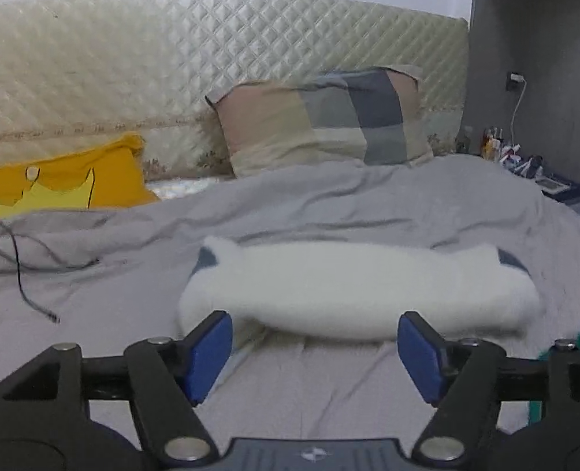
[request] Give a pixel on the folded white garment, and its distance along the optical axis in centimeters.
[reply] [363, 290], 55.1cm
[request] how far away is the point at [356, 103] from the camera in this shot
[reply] about 121.4cm
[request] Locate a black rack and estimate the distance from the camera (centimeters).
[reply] no black rack in view
